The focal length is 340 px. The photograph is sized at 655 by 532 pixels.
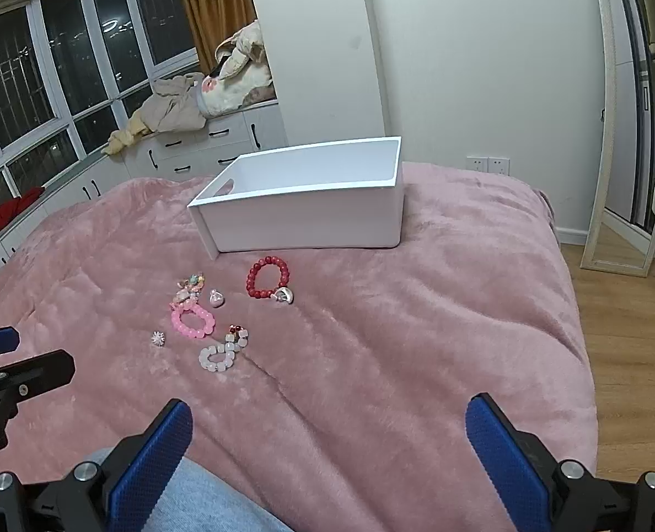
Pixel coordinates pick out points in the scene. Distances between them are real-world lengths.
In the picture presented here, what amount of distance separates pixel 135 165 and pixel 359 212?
6.955 ft

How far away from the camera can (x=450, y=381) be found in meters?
0.253

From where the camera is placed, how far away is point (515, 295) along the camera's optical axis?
1.015 feet

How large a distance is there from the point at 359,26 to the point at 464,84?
425 mm

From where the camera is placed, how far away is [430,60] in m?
1.011

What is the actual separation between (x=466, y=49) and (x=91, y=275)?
4.224ft

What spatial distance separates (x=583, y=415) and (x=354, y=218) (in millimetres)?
336

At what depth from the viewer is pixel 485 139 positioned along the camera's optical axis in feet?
3.720

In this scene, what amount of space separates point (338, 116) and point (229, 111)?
0.727 metres

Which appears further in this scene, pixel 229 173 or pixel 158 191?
pixel 158 191

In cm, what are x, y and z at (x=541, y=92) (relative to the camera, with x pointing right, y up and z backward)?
(76.4, 65.6, -93.2)

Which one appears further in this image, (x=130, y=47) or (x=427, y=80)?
(x=130, y=47)

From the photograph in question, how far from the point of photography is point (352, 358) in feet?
1.032

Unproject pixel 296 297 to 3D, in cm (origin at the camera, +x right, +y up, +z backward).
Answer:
(-3.7, -3.8, -40.5)

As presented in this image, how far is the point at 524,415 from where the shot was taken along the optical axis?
210 millimetres

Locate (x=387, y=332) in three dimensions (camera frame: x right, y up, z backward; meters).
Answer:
(0.058, -0.064, -0.322)

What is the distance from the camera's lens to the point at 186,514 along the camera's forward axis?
0.475ft

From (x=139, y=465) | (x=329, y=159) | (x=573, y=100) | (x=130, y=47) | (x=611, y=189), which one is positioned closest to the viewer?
(x=139, y=465)

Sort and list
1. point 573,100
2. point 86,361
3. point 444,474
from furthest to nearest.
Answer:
1. point 573,100
2. point 86,361
3. point 444,474

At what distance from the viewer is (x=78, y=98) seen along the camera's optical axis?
79.84 inches

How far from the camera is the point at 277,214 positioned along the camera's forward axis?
1.447 feet

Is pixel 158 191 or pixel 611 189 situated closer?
pixel 158 191

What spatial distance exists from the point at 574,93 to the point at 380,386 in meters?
1.286
